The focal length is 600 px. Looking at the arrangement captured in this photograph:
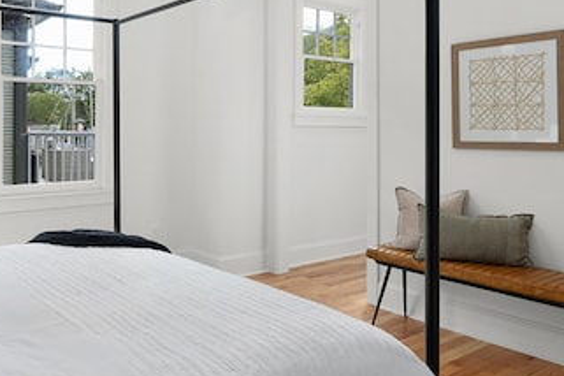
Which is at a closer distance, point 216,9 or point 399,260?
point 399,260

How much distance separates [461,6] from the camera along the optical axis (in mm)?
3457

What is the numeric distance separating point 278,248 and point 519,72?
2.35 m

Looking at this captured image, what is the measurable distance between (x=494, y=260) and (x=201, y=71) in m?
2.58

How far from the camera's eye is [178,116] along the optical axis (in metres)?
4.68

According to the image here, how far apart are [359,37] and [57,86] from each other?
2.82 m

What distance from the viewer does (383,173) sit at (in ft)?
12.9

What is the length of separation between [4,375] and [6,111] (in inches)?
126

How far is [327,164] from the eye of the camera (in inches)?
211

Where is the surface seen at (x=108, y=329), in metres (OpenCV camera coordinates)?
(-0.43, 0.34, 1.46)

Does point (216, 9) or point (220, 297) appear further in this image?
point (216, 9)

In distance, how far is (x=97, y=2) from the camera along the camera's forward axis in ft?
13.8

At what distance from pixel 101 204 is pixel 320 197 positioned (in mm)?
1924

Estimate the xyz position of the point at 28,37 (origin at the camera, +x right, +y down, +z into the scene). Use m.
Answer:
(-1.78, -1.05, 3.99)

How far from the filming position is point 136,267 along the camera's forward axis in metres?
2.04

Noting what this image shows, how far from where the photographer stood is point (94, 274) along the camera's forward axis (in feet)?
6.39

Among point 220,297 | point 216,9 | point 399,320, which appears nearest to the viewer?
point 220,297

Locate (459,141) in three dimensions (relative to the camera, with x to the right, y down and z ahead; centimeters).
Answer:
(101, -28, 353)

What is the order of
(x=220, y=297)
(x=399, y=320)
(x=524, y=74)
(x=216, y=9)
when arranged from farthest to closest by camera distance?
1. (x=216, y=9)
2. (x=399, y=320)
3. (x=524, y=74)
4. (x=220, y=297)

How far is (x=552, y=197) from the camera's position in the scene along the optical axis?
3.20 meters

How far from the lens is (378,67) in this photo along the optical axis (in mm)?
3891

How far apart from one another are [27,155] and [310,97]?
96.4 inches

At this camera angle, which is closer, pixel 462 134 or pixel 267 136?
pixel 462 134
